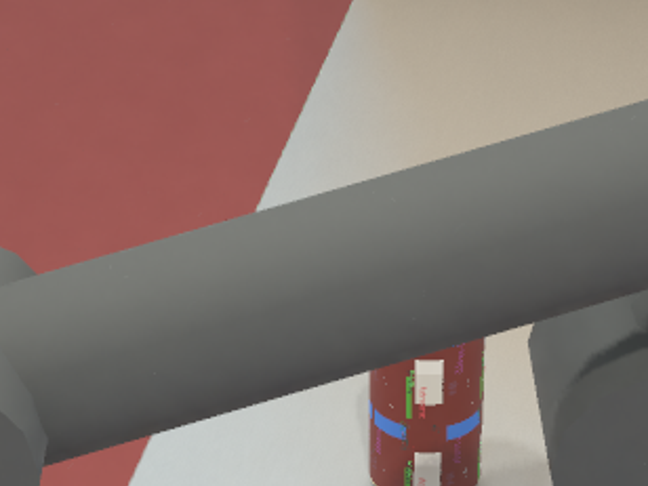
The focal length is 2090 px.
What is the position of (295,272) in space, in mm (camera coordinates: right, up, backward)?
(-11, -12, -845)

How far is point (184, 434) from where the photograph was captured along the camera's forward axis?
50.30 inches

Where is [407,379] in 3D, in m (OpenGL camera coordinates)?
(0.047, -0.076, -1.167)

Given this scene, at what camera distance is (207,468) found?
1247 mm

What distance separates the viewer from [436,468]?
47.01 inches

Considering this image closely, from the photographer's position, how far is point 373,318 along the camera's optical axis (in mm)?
850

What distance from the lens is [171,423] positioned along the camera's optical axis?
0.864 metres

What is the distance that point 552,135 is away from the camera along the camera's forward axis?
2.874ft

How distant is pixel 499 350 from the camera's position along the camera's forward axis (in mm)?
1358

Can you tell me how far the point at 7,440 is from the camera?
81.2cm

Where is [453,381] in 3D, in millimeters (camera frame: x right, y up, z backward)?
(72, -78, -1168)

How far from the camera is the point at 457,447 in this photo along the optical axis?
3.911ft
